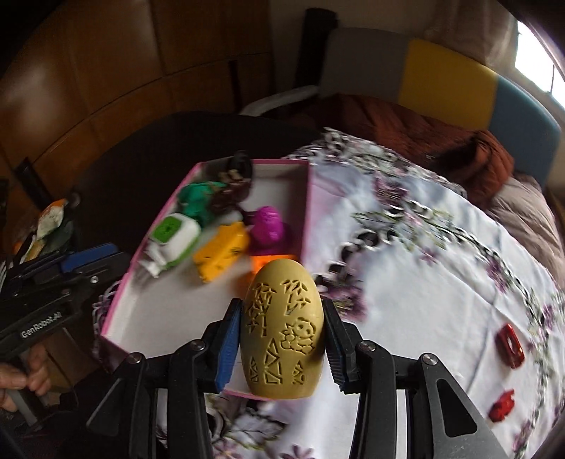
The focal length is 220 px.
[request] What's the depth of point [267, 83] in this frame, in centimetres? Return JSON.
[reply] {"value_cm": 112.9}
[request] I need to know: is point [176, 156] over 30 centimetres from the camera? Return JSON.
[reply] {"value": true}
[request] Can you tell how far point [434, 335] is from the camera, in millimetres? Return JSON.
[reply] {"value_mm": 175}
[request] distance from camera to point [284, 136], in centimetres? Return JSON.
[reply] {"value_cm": 42.8}
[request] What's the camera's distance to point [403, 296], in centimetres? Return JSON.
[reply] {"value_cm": 20.4}
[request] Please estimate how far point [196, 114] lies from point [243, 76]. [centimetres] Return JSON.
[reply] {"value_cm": 62.5}
